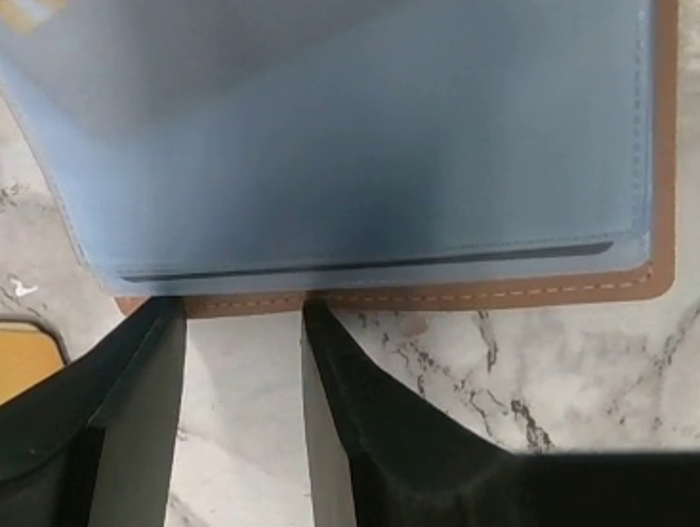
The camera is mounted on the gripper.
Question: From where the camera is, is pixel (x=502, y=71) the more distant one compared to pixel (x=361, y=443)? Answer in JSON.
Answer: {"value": true}

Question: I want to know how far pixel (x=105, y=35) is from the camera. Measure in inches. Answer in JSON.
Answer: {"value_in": 4.1}

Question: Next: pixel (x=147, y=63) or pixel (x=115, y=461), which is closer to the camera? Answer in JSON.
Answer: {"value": "pixel (x=115, y=461)"}

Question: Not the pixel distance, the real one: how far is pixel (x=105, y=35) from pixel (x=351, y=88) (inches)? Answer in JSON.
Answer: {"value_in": 1.5}

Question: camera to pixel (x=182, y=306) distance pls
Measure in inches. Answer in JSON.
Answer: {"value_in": 5.5}

